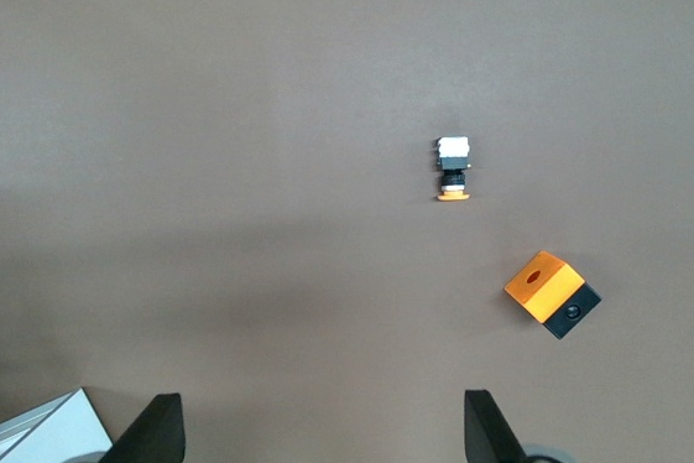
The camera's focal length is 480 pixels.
The direction the button must move sideways to be horizontally centred in the image is left.
Along the image's vertical axis, the button is displaced from the block at (551, 295) in this direction: up.
For the block at (551, 295) to be centred across the width of the image, it must move to the left.
